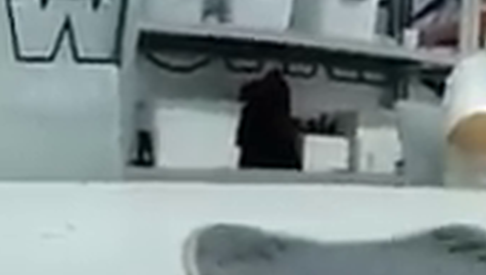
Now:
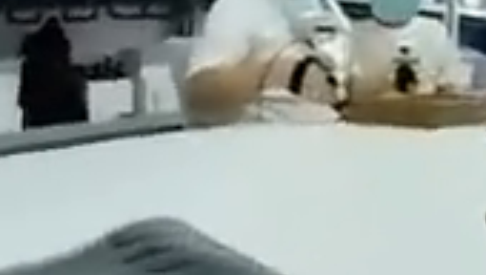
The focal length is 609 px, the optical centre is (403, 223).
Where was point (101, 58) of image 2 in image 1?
[317, 115]
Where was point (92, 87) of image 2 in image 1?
[308, 140]
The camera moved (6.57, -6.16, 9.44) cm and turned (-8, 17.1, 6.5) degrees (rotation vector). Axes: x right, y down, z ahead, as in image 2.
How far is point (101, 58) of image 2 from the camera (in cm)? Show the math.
Same point in image 1: (317, 115)
Lens distortion: too large to triangulate
Depth ~ 265.3 cm
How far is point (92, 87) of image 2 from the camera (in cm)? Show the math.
Same point in image 1: (308, 140)
Lens distortion: too large to triangulate
Depth ~ 235.6 cm
